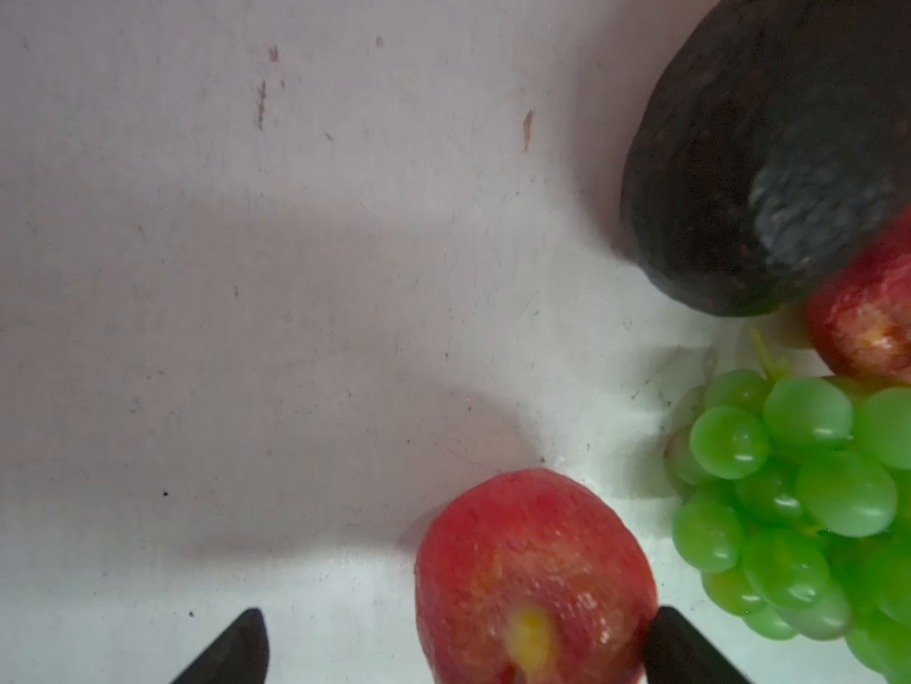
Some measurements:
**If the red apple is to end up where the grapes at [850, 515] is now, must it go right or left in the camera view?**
Right

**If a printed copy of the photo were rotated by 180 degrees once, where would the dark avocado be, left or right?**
Left

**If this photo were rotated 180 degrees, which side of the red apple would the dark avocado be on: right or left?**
Left

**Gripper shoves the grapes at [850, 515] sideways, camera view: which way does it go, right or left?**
Right

